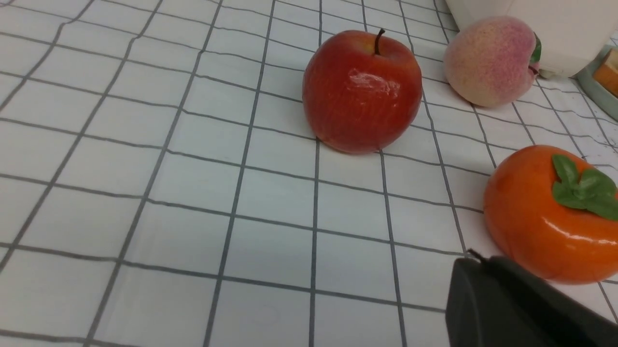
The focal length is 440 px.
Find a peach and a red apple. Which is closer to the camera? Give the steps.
Peach: pixel (490, 60), depth ≈ 34.7 cm
Red apple: pixel (361, 92), depth ≈ 25.3 cm
Compare the depths: 25.3 < 34.7
Closer: red apple
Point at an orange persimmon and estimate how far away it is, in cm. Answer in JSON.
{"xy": [545, 217], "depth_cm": 22.9}
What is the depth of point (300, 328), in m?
0.204
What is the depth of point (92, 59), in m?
0.296
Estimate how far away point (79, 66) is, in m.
0.288
